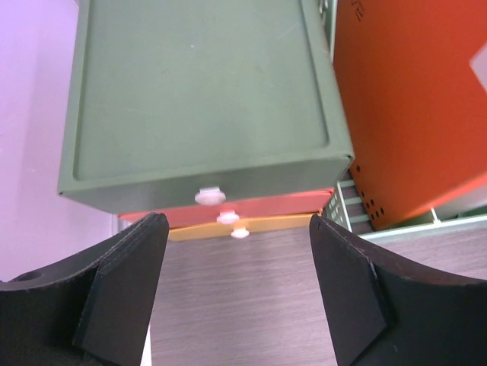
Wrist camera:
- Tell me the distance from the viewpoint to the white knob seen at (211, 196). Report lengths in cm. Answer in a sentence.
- It's roughly 20.4 centimetres from the lens.
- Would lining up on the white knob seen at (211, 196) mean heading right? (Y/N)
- N.
